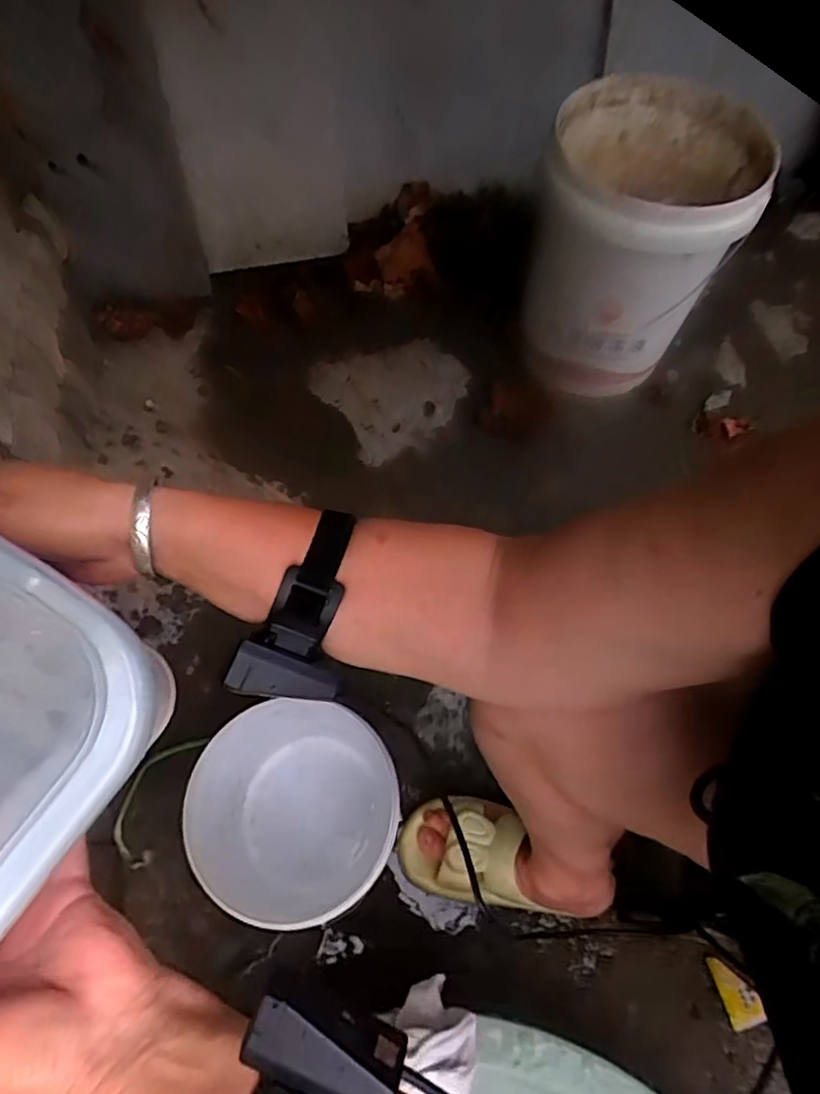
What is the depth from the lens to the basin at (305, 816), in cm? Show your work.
Edge pixels: (290, 699), (290, 931)
True size parallel to the image plane ≈ 29.4 cm
Size in pixels = 931 - 699 = 232 px
Focal length ≈ 610 px
Depth = focal length · true size / size in pixels = 610 · 29.4 / 232 = 77.3 cm
